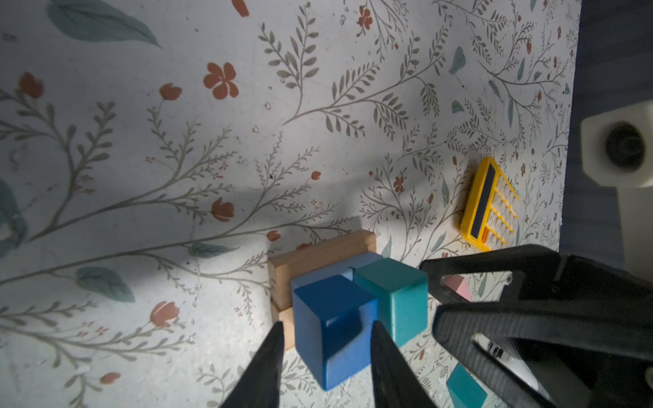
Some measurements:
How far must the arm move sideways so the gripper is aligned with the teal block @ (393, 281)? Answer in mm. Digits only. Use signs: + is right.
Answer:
36
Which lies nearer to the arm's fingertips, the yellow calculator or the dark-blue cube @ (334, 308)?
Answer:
dark-blue cube
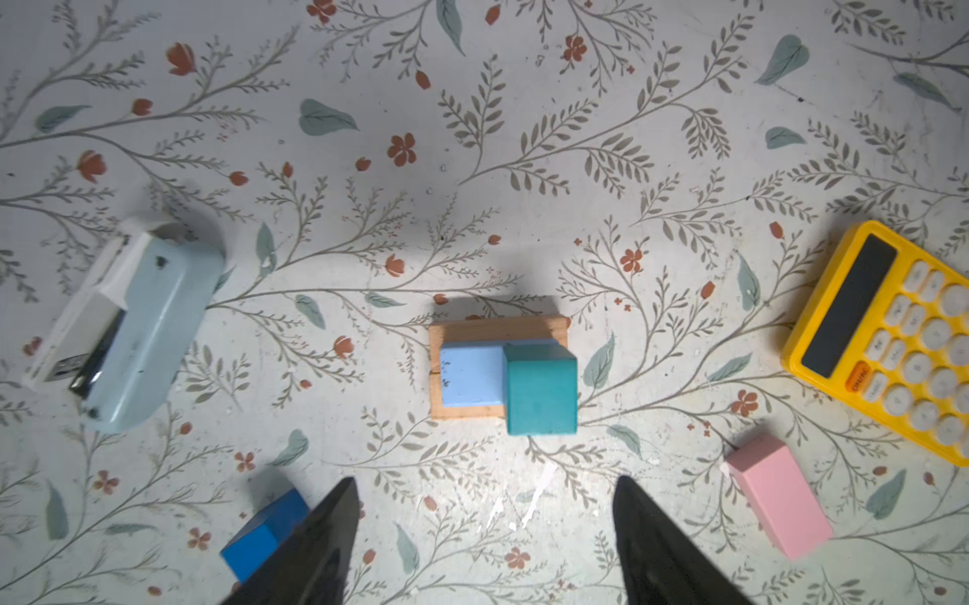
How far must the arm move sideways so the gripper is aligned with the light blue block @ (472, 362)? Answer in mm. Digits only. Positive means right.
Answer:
-4
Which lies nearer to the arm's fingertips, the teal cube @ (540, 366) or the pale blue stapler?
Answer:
teal cube
